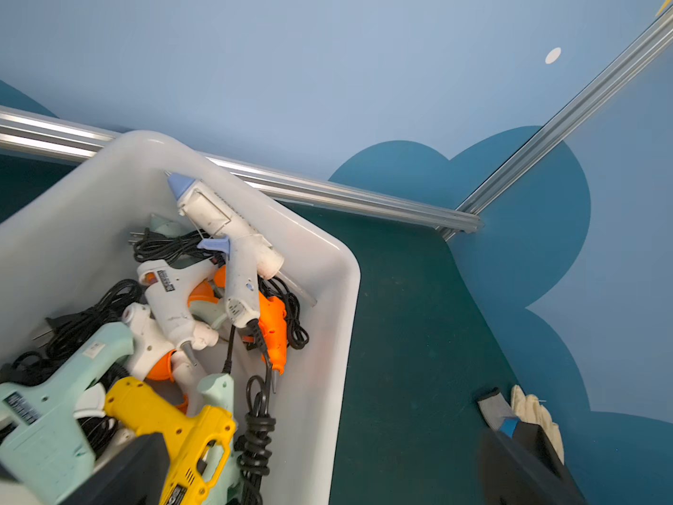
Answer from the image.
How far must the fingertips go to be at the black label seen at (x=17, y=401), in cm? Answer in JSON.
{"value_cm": 26.3}
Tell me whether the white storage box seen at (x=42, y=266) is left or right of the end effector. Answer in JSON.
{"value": "left"}
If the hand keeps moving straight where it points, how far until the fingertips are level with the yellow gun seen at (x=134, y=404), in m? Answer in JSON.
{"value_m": 0.122}
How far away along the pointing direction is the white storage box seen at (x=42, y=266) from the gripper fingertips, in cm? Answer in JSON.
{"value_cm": 17.5}
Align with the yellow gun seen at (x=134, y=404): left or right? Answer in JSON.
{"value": "left"}
